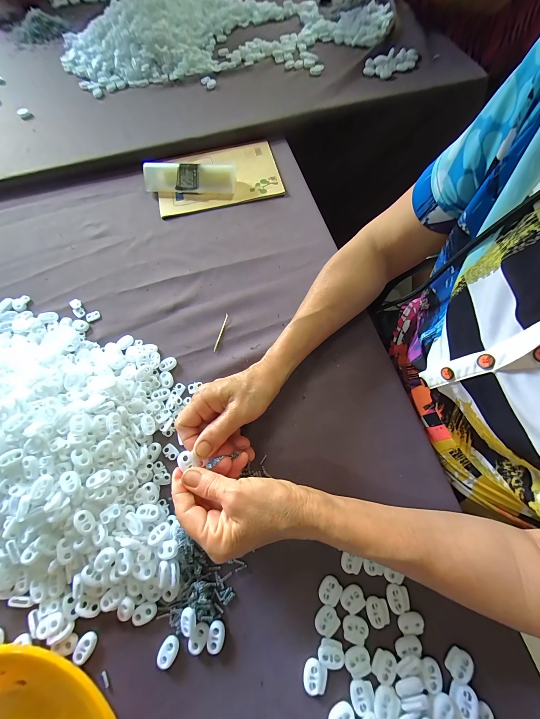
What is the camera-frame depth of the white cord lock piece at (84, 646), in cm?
23.7
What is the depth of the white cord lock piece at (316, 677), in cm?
22.3
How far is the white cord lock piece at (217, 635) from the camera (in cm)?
23.6
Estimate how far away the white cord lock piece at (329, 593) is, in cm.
24.2
